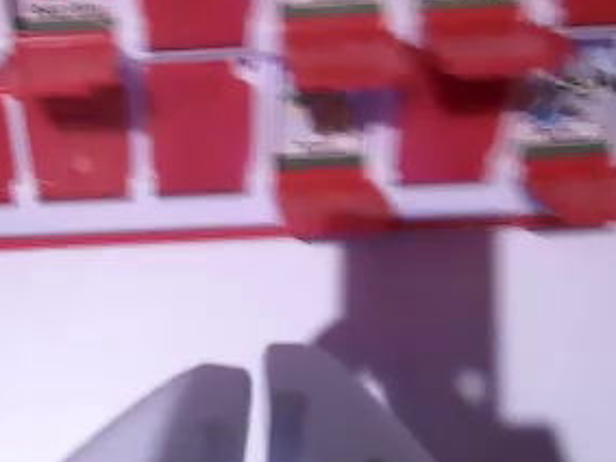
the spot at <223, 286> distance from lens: 21.9 centimetres.
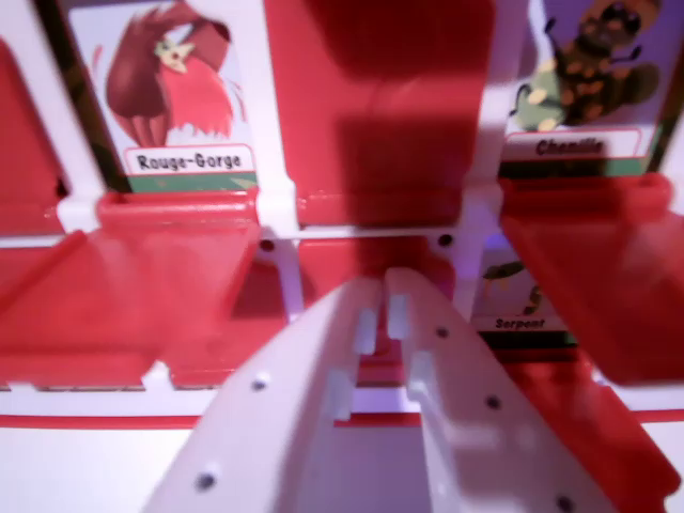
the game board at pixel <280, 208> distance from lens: 6.0 centimetres.
